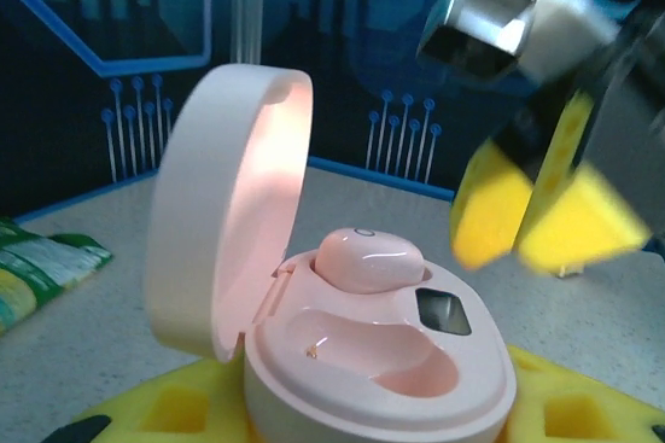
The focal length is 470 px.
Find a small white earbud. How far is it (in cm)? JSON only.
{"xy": [362, 261], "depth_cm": 8.0}
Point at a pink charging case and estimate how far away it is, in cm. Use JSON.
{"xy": [380, 390], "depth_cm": 5.5}
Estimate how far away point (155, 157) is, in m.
0.725
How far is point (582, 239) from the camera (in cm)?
15.9
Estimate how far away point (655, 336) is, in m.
0.460
